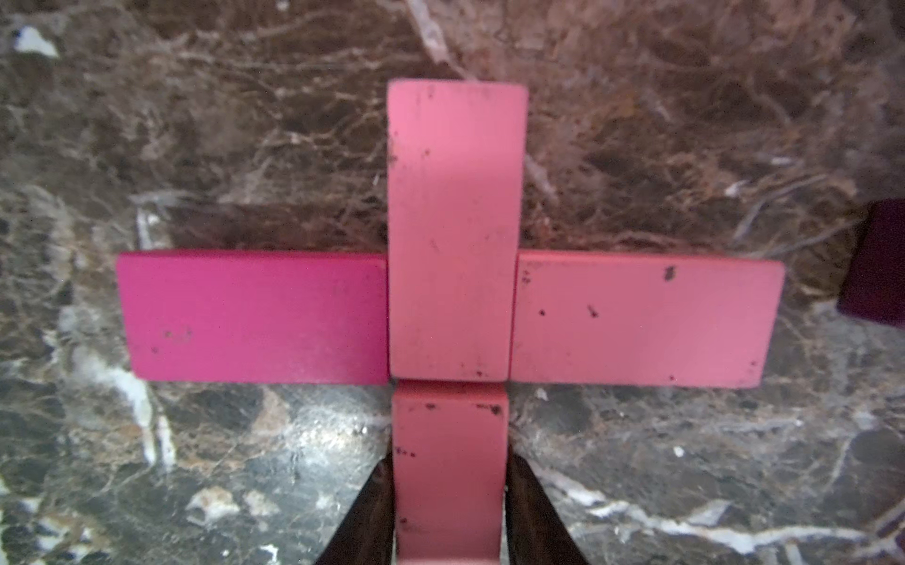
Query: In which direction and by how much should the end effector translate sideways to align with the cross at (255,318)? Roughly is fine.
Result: Roughly 4cm left.
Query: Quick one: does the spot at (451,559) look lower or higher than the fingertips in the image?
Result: In the image, the spot at (451,559) appears lower than the fingertips.
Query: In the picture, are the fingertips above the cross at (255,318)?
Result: No.
